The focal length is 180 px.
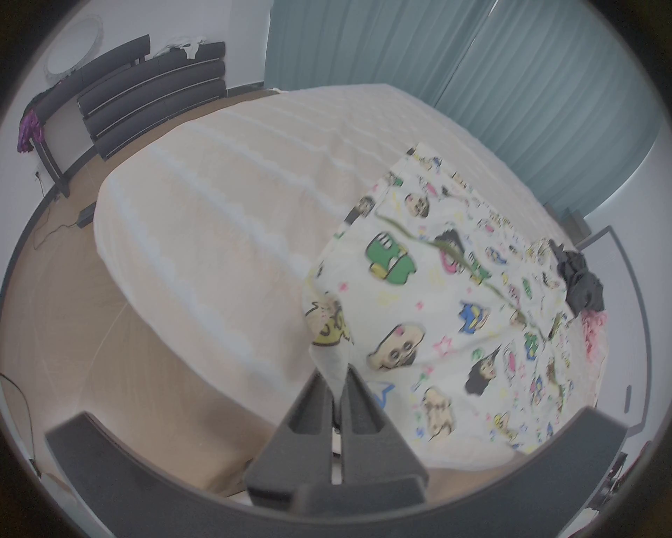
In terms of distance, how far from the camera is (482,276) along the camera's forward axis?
202 millimetres

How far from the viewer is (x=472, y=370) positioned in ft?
0.470

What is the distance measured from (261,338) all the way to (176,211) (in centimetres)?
14.8

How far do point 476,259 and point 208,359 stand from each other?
0.323 m

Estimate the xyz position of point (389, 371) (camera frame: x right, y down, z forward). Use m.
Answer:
(0.039, 0.076, 0.120)

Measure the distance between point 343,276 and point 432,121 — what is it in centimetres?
82.9

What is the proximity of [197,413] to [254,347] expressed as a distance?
79mm

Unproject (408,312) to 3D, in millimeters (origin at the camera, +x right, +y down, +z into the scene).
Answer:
(61, 37, 144)

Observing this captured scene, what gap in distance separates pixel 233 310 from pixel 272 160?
181 mm

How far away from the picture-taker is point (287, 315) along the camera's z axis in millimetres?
130

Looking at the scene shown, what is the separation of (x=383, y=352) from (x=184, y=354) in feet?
0.526

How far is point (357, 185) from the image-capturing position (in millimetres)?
213

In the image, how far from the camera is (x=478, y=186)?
364 mm

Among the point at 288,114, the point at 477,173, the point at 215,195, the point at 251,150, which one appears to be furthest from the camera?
the point at 477,173

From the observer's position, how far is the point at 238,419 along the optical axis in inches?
4.23

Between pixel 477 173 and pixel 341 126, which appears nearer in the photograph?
pixel 341 126

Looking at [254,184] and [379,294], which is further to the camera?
[254,184]

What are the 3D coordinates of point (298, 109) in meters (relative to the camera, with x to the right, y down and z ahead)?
(-0.079, -0.331, 0.297)

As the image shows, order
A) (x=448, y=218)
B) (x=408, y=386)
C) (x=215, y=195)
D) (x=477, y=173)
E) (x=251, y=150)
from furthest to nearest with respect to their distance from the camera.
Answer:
(x=477, y=173), (x=448, y=218), (x=251, y=150), (x=215, y=195), (x=408, y=386)

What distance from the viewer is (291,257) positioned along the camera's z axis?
0.482 feet

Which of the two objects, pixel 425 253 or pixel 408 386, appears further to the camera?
pixel 425 253

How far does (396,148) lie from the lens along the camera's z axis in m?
0.304

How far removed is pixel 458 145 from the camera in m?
0.498
